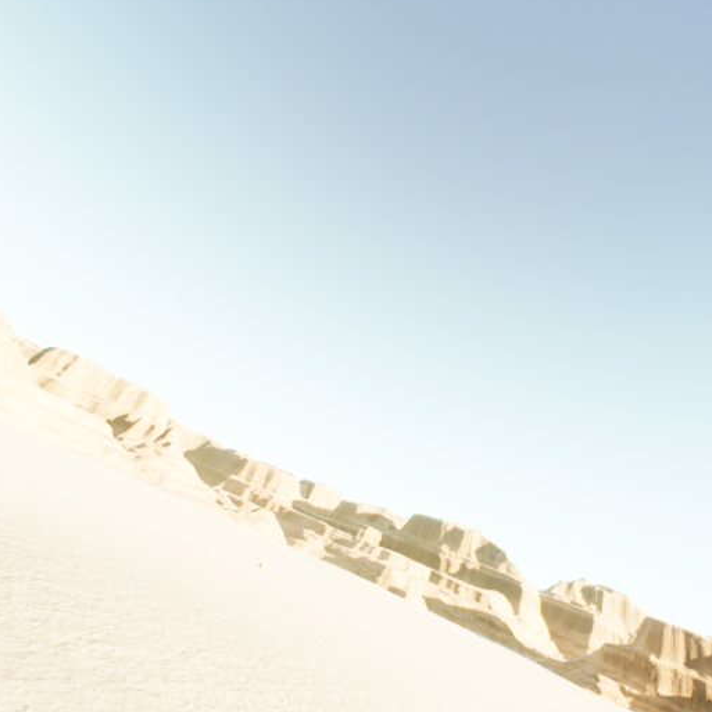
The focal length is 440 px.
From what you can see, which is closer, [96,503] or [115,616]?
[115,616]

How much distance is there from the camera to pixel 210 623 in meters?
15.9

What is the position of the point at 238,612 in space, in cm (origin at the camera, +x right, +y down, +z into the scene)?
(-540, 1156, 1948)

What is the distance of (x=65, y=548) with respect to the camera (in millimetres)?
16714

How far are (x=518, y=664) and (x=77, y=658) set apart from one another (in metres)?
74.5

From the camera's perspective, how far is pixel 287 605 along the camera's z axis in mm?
26874

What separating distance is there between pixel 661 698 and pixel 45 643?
94.8m

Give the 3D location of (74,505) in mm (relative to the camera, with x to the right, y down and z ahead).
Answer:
(-17981, 9565, 26801)

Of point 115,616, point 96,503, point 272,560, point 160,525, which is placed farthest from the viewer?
point 272,560

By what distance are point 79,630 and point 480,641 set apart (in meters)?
81.5

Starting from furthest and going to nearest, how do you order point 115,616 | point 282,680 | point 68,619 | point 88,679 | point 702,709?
point 702,709 > point 282,680 > point 115,616 > point 68,619 > point 88,679

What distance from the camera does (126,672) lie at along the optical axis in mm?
9552

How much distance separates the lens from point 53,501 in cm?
2500

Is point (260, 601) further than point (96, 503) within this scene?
No

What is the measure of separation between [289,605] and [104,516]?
13312 mm

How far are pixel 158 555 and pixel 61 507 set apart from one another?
663cm

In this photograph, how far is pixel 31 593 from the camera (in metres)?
11.2

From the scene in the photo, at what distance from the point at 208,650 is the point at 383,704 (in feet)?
23.8

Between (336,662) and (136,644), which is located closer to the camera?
(136,644)

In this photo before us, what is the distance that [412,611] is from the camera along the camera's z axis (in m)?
72.9

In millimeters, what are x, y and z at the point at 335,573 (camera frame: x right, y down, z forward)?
(-4241, 39191, 79051)

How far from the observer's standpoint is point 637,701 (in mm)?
71463

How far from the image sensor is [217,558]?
32.6 m
